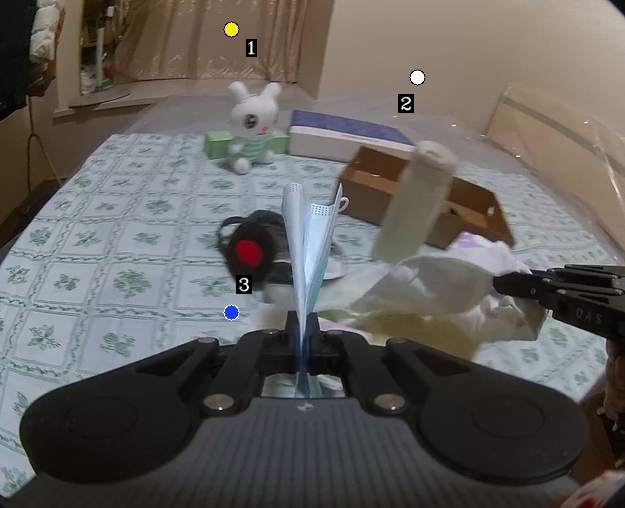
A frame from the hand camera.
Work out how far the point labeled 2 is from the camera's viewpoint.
133.9cm.
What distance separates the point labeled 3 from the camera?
30.1cm.
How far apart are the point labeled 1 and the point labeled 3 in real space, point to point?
208.8cm.
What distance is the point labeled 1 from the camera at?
157.2cm.
